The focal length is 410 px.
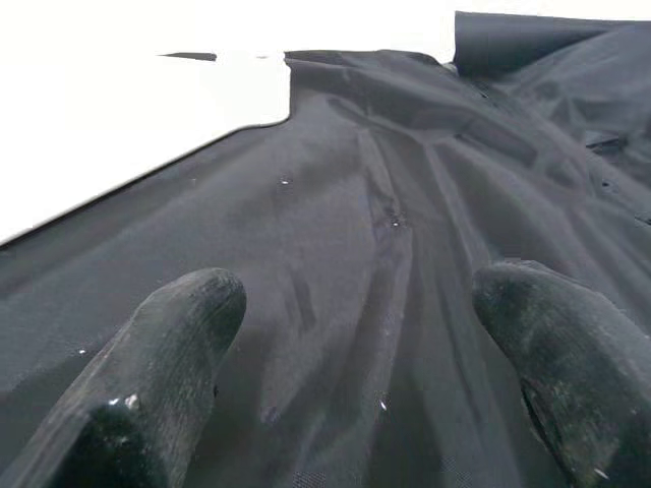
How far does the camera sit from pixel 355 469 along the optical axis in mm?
103

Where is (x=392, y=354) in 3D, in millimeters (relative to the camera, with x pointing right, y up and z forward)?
(22, -37, 133)

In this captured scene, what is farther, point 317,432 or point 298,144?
point 298,144

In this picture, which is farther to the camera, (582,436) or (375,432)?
(375,432)

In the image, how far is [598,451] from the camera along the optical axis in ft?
0.200

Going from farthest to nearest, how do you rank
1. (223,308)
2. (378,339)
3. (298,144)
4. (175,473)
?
(298,144) → (378,339) → (223,308) → (175,473)

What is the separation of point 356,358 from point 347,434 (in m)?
0.026

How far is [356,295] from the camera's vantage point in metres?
0.149

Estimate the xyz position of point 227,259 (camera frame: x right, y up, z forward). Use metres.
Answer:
(-0.036, -0.007, 0.155)

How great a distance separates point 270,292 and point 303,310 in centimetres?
1.4

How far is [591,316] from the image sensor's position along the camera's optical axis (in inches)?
2.71

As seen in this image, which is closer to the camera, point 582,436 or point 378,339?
point 582,436

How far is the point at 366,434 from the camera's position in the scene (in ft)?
0.364

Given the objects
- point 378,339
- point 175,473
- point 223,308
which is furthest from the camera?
point 378,339

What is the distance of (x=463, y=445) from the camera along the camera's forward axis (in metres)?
0.108

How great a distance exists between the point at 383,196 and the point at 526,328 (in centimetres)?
12.5

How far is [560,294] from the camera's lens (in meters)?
0.075

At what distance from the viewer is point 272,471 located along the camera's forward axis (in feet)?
0.335

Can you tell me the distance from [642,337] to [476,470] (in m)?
0.059

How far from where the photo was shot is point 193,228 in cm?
16.2

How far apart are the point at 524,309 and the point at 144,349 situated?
0.233 ft

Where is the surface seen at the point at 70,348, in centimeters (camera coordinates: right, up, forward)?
(-7.1, -3.0, 11.4)

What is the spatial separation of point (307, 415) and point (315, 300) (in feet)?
0.140
